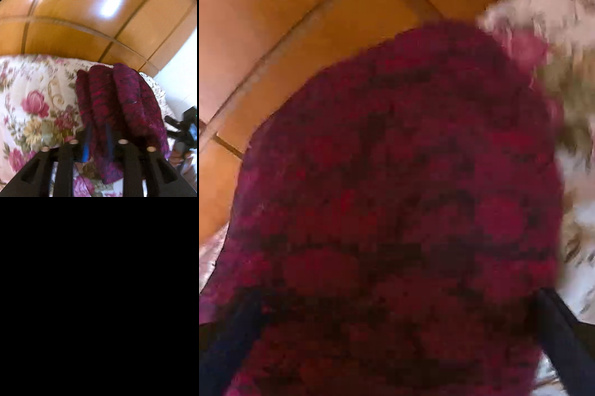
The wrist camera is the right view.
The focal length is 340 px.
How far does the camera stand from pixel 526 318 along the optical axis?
105mm

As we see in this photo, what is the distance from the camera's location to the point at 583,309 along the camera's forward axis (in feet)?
0.432

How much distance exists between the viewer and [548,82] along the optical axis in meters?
0.222

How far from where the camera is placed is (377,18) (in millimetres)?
346

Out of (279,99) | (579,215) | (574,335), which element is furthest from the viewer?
(279,99)

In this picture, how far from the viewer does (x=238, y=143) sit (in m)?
0.474

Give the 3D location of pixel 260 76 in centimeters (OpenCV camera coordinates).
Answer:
(-17.5, -15.6, 39.4)

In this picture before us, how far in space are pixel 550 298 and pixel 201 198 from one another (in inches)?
24.49

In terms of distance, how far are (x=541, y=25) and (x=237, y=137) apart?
42.8 centimetres

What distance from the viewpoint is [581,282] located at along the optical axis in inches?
5.50

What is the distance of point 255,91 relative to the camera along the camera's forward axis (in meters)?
0.410

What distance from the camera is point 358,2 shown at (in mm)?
331

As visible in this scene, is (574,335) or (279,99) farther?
(279,99)

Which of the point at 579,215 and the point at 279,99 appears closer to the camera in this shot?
the point at 579,215

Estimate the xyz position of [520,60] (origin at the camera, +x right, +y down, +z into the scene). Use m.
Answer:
(0.102, -0.113, 0.251)

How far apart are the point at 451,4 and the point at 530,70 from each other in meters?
0.154

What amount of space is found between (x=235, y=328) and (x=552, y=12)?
326 mm

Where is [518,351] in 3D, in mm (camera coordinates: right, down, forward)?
(40, 51, 100)

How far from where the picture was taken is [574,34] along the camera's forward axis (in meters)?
0.224

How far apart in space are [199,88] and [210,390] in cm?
44.7

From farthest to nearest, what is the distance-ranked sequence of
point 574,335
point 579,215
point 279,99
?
point 279,99 → point 579,215 → point 574,335

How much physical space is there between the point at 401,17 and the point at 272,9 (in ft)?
0.489
